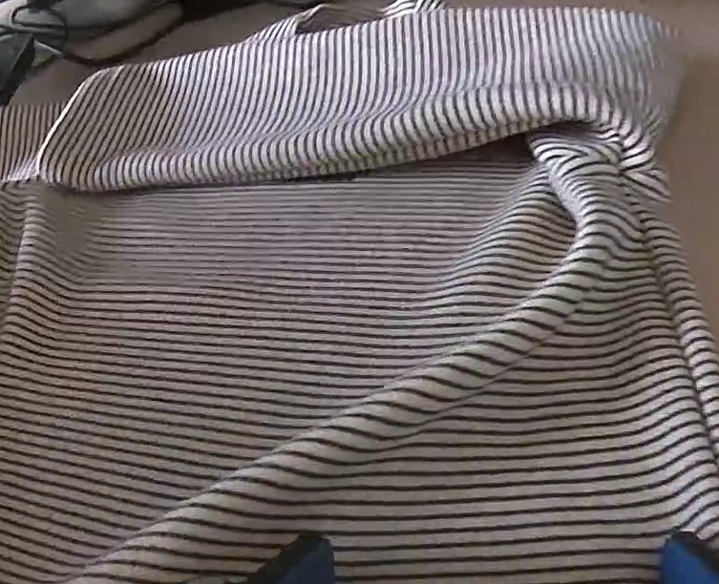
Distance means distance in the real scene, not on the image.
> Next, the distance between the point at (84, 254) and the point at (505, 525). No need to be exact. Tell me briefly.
About 8 inches apart.
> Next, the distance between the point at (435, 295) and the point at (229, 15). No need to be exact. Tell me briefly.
About 14 inches apart.
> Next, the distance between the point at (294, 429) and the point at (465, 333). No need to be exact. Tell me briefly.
About 2 inches apart.
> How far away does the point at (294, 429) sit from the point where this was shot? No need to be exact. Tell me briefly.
It's about 7 inches away.
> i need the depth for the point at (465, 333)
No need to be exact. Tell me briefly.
Approximately 8 inches.
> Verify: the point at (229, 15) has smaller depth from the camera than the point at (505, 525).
No
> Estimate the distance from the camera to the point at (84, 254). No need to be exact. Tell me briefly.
Its depth is about 11 inches.
